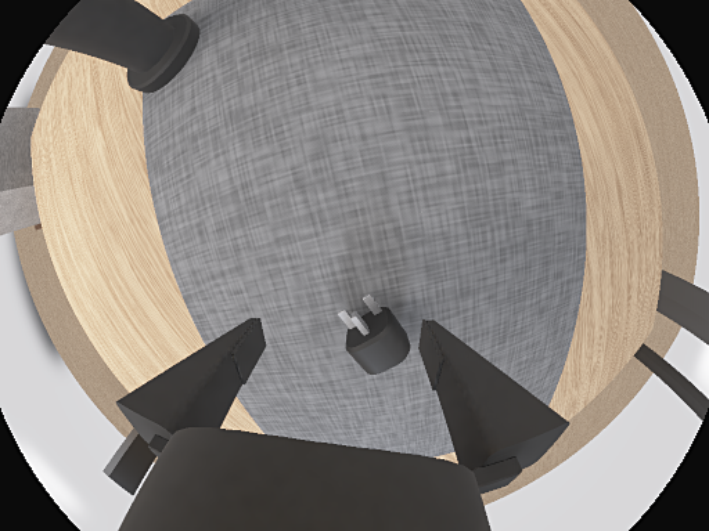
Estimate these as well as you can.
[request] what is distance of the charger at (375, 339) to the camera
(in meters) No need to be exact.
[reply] 0.15
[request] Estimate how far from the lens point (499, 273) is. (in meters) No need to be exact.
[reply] 0.18
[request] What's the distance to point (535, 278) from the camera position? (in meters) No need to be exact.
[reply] 0.18
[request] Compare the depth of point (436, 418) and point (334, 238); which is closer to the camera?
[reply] point (334, 238)
